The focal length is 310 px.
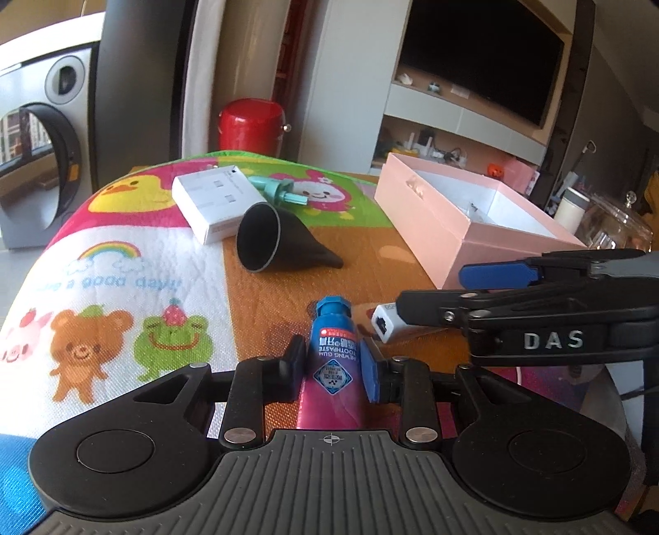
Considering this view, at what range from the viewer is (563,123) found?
6.770 feet

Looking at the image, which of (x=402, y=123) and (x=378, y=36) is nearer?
(x=378, y=36)

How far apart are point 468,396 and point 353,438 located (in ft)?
0.118

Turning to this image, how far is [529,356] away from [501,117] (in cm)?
258.4

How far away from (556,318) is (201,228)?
0.786 ft

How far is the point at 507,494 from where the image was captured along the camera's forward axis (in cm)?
3.8

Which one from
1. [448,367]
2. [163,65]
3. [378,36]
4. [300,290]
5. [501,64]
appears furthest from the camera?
[501,64]

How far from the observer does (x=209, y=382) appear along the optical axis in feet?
0.282

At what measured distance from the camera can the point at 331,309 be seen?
168 millimetres

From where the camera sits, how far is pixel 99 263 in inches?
7.22

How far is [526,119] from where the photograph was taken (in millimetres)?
1994

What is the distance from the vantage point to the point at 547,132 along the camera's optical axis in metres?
2.055

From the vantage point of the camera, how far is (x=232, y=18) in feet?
3.028

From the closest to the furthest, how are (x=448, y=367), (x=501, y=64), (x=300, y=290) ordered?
(x=448, y=367), (x=300, y=290), (x=501, y=64)

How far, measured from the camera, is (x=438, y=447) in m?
0.058

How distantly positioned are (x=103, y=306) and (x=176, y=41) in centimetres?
105.9

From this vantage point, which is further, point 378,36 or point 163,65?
point 378,36

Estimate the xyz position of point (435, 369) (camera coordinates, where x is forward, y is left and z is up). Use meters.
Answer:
(0.177, -0.065, -0.061)

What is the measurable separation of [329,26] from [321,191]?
1.412 m

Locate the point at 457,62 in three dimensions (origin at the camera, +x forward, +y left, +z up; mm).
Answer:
(1578, -841, 1386)

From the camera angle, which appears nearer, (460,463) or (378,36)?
(460,463)

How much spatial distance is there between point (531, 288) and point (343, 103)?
1.659 m

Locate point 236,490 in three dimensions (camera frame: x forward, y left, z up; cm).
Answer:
(4.4, 1.7, -4.0)
